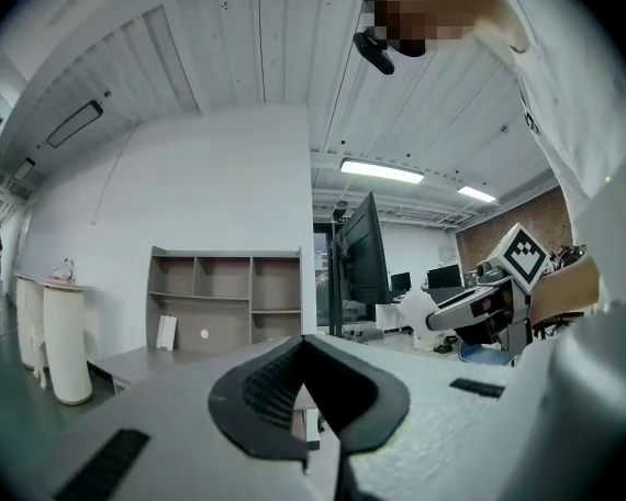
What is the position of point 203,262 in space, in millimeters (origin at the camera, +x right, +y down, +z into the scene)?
(-622, 64, 831)

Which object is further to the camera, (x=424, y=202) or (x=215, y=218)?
(x=424, y=202)

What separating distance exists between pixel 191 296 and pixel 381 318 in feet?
12.99

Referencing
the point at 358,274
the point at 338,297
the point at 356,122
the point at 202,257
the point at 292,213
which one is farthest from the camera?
the point at 356,122

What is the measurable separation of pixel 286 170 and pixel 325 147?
131.2cm

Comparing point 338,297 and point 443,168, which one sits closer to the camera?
point 338,297

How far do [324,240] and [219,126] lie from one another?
10.069 ft

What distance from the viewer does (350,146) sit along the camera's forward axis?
206.3 centimetres

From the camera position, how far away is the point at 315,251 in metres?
3.78

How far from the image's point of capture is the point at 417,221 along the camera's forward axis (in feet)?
13.10

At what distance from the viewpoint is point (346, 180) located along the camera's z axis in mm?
2727

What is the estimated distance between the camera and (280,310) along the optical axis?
2.588ft

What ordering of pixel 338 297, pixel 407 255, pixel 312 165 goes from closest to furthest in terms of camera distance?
pixel 338 297, pixel 312 165, pixel 407 255

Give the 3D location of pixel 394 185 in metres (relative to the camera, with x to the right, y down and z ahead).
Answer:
(1.545, -1.227, 2.872)

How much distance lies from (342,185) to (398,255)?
2312mm

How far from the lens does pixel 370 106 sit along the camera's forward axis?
1457 millimetres

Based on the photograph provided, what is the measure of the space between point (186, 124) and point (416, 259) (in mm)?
5101

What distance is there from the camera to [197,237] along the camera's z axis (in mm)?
910

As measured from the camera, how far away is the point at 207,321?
79.8cm

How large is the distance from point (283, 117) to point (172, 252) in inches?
58.09

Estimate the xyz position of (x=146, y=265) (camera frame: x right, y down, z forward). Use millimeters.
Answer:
(-1106, 94, 801)

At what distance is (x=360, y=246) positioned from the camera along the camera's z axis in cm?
118.2

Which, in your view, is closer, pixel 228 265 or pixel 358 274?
pixel 228 265
